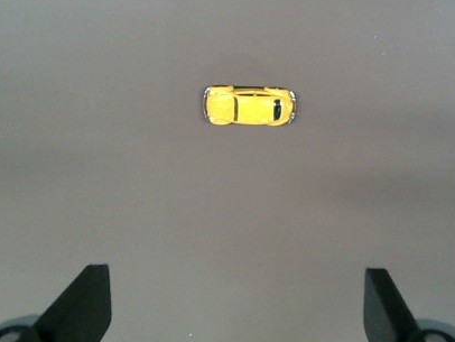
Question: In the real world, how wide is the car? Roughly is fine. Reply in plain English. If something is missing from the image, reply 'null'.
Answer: The physical width of the car comes out to 0.04 m.

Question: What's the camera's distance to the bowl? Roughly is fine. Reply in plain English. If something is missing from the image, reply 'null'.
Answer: null

